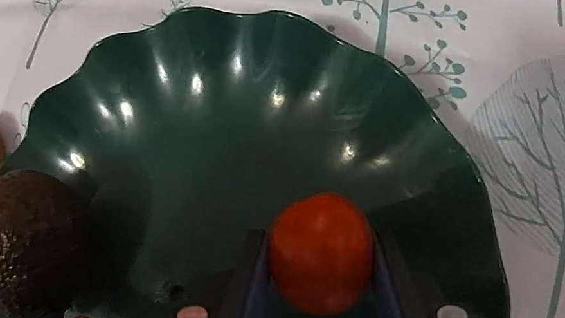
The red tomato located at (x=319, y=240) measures 3 cm across.
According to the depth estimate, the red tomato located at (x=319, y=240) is 11 cm from the camera.
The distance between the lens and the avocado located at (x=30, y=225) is 12 cm.
